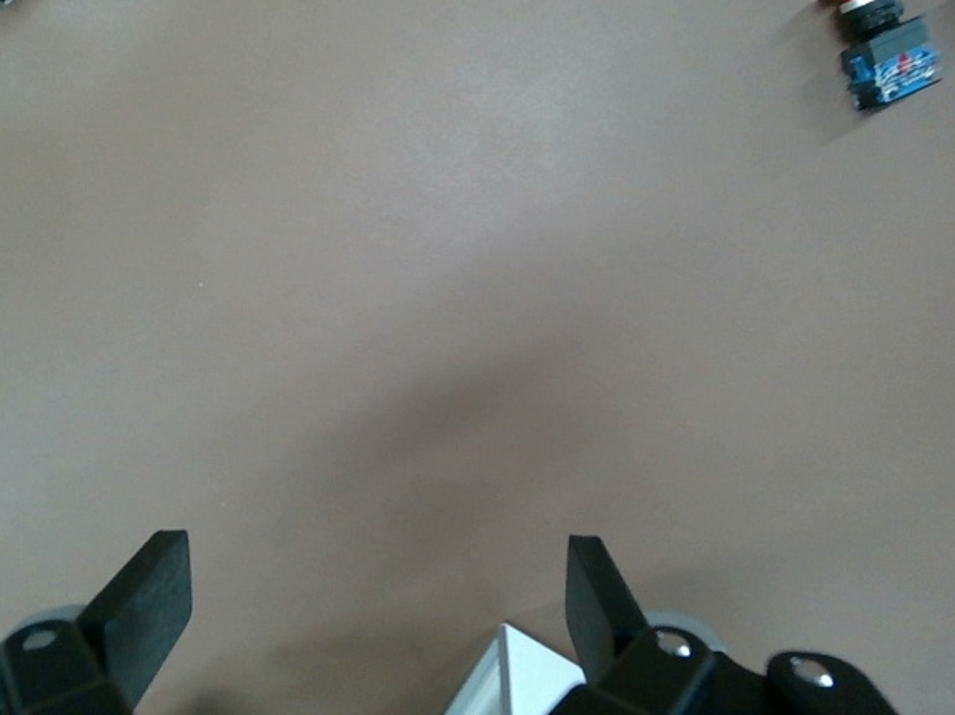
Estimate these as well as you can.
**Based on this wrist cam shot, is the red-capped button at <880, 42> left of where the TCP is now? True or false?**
False.

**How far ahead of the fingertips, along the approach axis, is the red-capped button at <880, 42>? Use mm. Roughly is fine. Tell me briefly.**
Estimated 232mm.

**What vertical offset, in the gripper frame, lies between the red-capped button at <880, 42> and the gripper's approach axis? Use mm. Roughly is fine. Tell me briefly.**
Around 196mm up, I think.

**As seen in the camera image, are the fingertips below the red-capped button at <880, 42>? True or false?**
True.

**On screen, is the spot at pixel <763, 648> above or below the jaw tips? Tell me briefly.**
The spot at pixel <763, 648> appears below the jaw tips in the photo.

